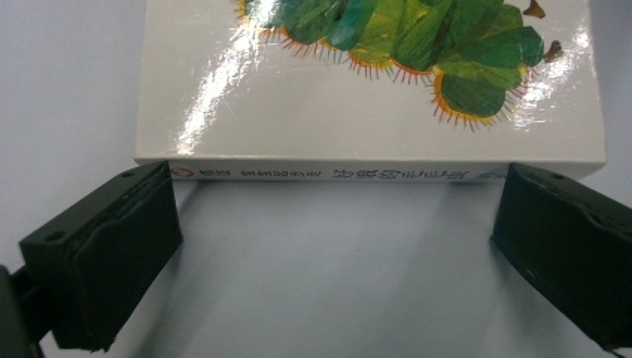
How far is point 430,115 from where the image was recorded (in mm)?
81

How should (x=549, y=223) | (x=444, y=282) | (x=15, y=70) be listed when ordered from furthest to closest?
(x=15, y=70)
(x=444, y=282)
(x=549, y=223)

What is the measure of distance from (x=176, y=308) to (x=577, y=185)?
0.101 metres

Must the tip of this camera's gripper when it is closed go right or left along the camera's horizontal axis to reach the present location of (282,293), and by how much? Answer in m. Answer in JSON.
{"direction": "left", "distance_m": 0.019}

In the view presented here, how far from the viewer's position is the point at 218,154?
0.260ft

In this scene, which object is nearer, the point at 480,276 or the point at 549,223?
the point at 549,223

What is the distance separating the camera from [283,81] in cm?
8.2

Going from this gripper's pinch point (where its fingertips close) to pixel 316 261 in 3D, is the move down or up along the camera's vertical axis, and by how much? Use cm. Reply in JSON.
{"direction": "down", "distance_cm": 2.1}

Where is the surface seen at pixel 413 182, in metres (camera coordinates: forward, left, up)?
(0.101, -0.030, -0.001)

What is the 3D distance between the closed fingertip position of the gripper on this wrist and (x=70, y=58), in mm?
111

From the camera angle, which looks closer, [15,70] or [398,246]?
[398,246]

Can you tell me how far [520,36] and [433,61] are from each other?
2.5 cm

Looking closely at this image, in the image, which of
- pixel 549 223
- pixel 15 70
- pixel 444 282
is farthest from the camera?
pixel 15 70

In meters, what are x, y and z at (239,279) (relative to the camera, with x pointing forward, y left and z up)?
(0.089, 0.021, -0.028)

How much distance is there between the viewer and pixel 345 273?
3.55 inches

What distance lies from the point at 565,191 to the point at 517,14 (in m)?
0.050

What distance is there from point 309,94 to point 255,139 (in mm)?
18

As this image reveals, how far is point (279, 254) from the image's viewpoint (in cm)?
9.2

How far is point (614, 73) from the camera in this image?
118 millimetres

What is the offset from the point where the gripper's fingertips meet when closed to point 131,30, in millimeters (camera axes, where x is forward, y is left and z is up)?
(12, 81, 59)

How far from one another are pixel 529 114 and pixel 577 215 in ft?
0.101

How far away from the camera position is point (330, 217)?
0.096 m

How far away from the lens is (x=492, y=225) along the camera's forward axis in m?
0.096

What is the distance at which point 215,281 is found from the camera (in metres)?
0.089

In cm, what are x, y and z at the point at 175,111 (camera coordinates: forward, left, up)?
(8.1, 3.5, 1.7)

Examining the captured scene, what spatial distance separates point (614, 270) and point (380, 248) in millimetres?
50
